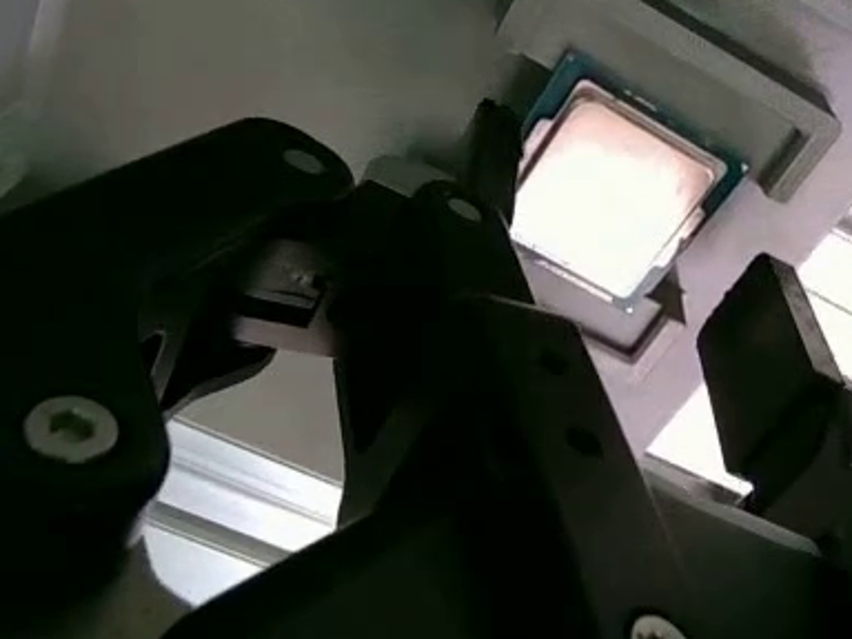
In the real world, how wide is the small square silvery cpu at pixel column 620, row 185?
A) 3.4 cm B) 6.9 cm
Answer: A
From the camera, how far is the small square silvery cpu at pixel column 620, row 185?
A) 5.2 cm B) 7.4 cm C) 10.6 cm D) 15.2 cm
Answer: D
